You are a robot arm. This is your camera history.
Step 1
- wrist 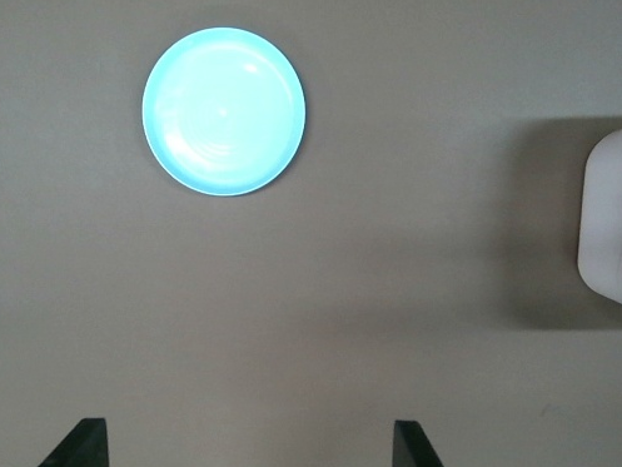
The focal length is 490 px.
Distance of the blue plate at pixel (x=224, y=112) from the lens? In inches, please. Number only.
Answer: 22.4
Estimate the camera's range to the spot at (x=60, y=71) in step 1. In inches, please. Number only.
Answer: 21.9
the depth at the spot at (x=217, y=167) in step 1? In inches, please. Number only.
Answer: 22.6
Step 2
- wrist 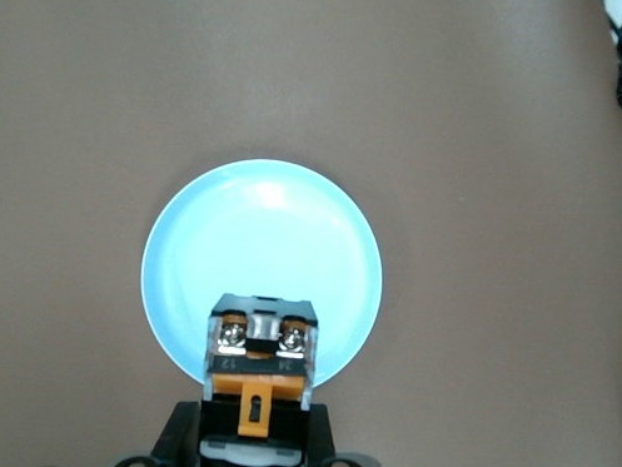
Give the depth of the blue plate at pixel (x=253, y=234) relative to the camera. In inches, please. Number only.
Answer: 15.2
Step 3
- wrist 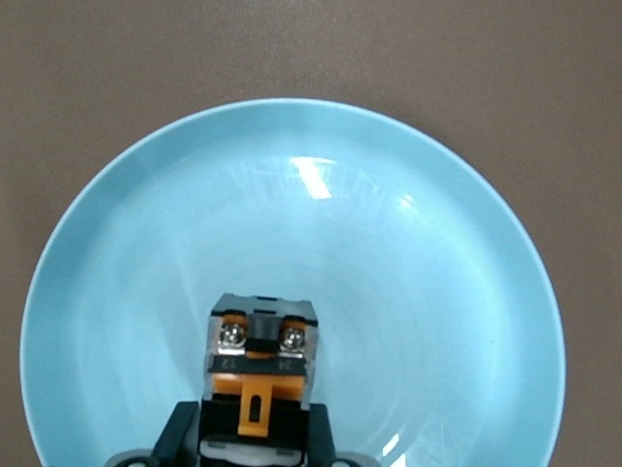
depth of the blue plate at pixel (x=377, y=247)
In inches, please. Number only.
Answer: 7.0
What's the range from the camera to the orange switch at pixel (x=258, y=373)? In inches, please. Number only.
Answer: 5.0
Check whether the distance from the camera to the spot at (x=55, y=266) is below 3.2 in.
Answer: Nope
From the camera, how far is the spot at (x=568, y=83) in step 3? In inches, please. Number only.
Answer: 7.1
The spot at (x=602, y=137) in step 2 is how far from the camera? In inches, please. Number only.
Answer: 16.5
